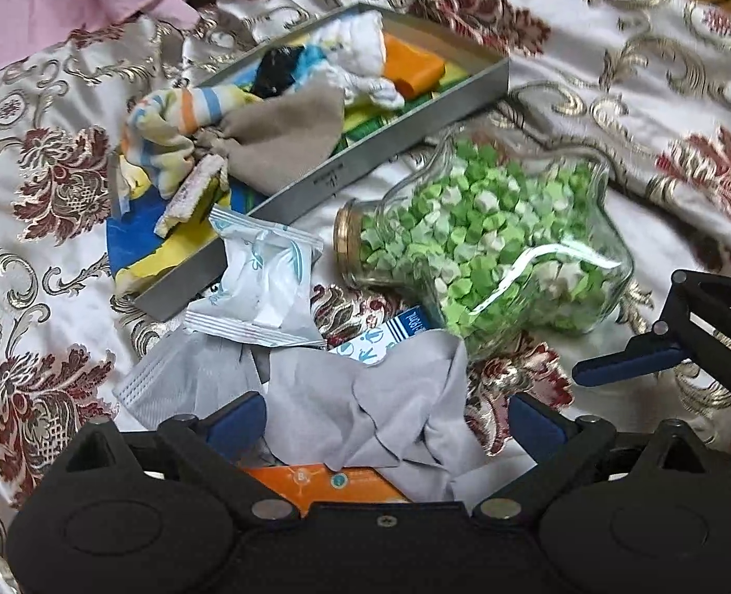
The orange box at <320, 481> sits 14.7 centimeters from the camera.
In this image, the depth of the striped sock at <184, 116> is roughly 28.2 centimeters.
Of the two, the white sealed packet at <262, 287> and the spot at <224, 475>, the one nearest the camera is the spot at <224, 475>.
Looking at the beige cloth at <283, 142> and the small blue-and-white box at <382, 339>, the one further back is the beige cloth.
